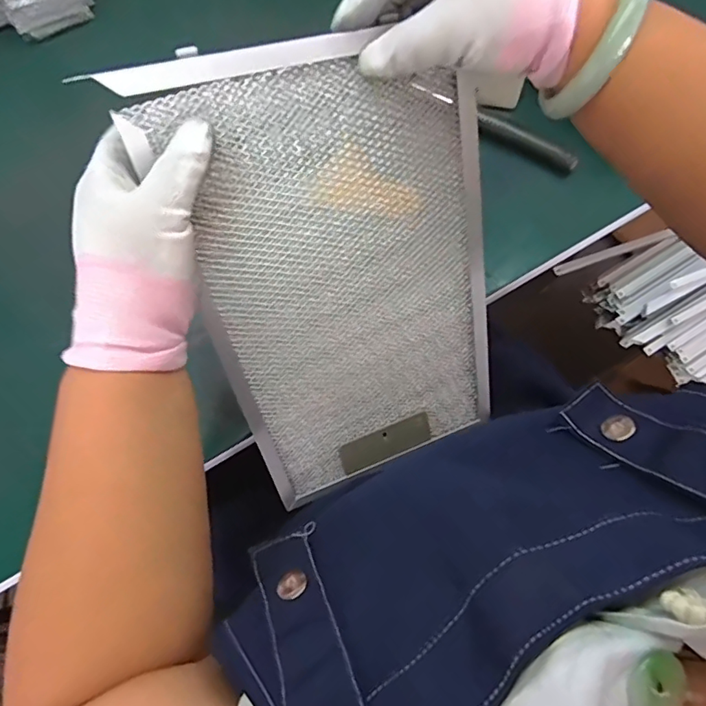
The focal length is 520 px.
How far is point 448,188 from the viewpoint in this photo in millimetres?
350

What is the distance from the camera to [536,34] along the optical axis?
259 millimetres

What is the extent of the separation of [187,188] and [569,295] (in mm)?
601

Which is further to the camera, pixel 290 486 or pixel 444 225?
pixel 290 486

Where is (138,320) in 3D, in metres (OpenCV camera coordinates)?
(-0.106, -0.016, 0.256)

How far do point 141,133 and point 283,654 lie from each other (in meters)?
0.253

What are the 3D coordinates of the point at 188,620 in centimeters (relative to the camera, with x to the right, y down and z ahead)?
(-8.6, 13.9, 27.0)

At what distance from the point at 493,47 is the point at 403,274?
156 millimetres

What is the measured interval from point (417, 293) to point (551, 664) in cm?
27.2

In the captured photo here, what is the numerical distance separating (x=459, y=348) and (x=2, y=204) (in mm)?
554

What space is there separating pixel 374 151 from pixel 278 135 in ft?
0.202

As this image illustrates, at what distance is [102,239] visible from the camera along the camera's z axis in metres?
0.250

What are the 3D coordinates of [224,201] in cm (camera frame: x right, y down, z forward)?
(-7.5, -8.8, 30.3)

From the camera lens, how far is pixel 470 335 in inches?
16.93

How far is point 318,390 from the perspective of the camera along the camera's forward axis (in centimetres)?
40.9

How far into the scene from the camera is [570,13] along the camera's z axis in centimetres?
25.1

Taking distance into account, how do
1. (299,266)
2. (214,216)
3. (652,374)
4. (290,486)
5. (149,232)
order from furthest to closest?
(652,374)
(290,486)
(299,266)
(214,216)
(149,232)

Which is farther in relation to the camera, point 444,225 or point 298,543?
point 444,225

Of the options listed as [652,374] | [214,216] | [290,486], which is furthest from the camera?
[652,374]

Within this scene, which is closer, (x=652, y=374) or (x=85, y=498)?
(x=85, y=498)

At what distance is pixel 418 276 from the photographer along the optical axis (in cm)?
38.5

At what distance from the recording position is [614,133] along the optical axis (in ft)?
1.009

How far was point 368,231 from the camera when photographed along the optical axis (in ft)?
1.149
